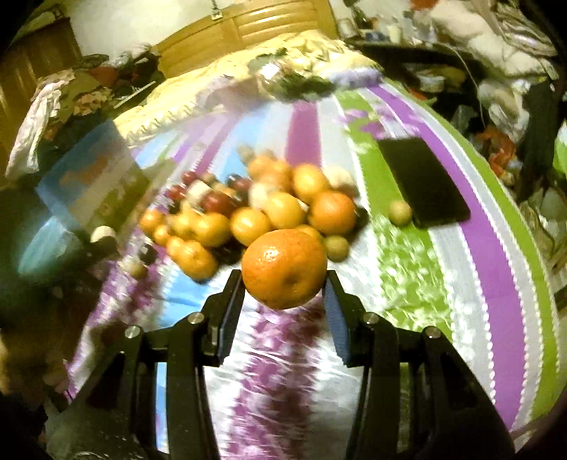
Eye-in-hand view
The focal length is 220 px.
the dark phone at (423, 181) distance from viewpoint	8.5 in
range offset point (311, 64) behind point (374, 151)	10.5 in
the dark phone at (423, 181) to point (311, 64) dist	22.4 in
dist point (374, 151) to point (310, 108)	9.2 in
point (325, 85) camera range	19.0 in
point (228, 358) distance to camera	6.4 in
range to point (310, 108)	17.4 in
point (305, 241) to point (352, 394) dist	4.9 in
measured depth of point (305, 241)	4.4 in
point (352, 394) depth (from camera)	4.6 in
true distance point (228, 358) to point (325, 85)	24.0 in
